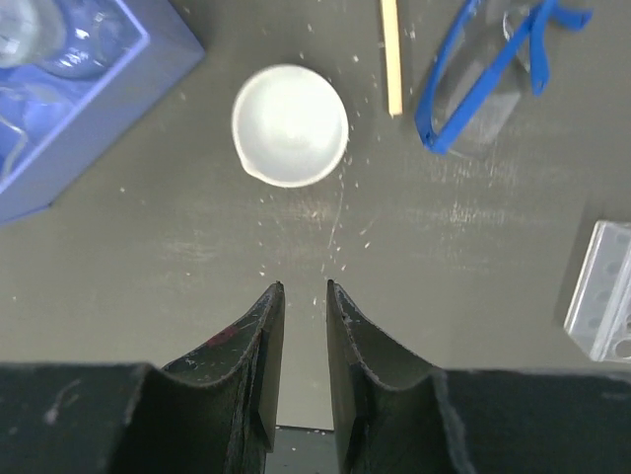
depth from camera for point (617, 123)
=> Approximately 21.2 cm.
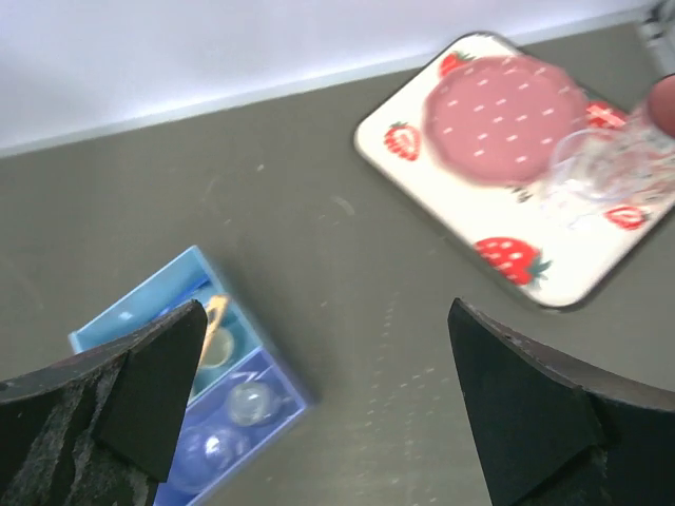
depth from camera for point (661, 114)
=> Approximately 37.8 cm.
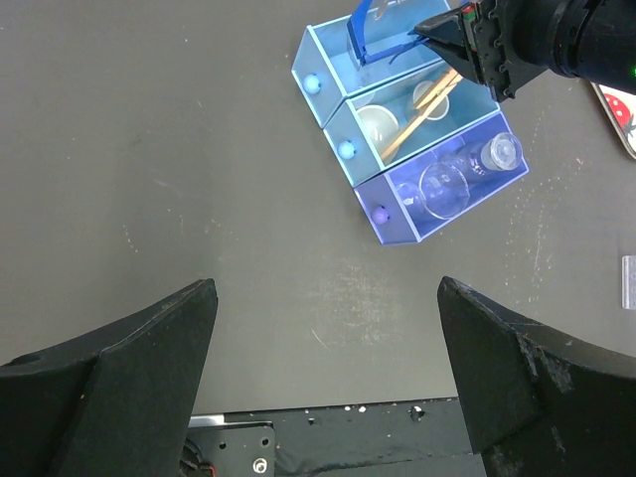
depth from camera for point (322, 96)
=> Approximately 39.8 cm.
